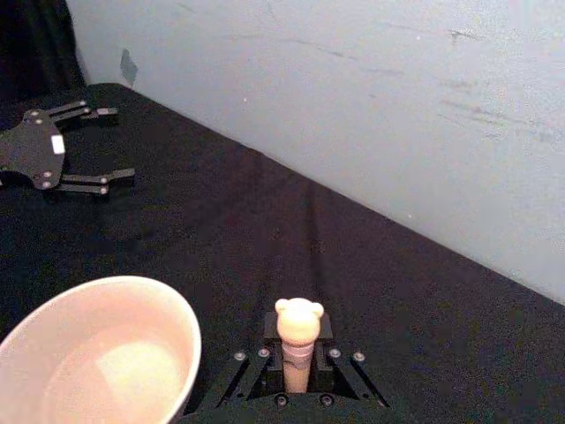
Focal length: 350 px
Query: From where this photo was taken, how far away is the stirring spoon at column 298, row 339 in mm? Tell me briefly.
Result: Looking through the camera, the stirring spoon at column 298, row 339 is about 137 mm away.
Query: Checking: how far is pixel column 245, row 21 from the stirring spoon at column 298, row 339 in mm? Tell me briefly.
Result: Pixel column 245, row 21 and the stirring spoon at column 298, row 339 are 439 mm apart.
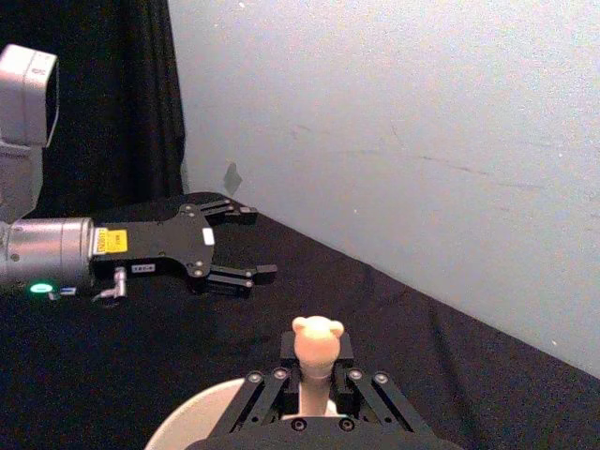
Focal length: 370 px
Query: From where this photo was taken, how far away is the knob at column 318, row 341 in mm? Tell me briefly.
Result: Looking through the camera, the knob at column 318, row 341 is about 135 mm away.
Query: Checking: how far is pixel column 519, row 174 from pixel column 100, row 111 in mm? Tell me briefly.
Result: Pixel column 519, row 174 and pixel column 100, row 111 are 810 mm apart.
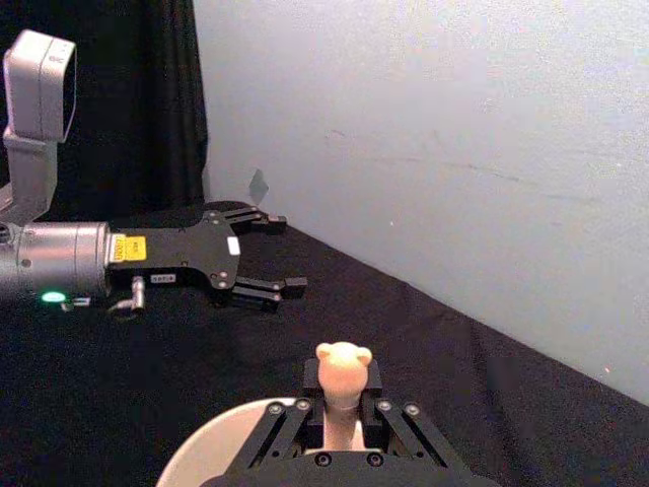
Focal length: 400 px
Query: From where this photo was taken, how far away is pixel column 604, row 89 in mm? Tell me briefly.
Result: Looking through the camera, pixel column 604, row 89 is about 344 mm away.
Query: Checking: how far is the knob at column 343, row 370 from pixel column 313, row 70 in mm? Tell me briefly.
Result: The knob at column 343, row 370 and pixel column 313, row 70 are 553 mm apart.
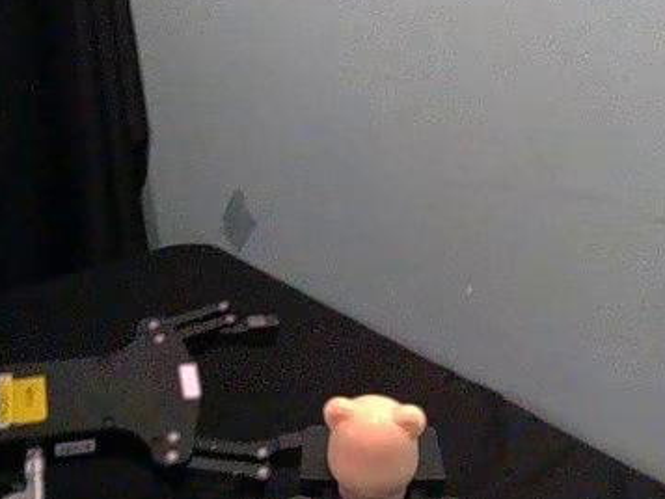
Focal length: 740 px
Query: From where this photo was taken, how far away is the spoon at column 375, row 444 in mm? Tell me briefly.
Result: Looking through the camera, the spoon at column 375, row 444 is about 138 mm away.
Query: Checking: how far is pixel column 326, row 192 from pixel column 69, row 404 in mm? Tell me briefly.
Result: Pixel column 326, row 192 and pixel column 69, row 404 are 390 mm apart.
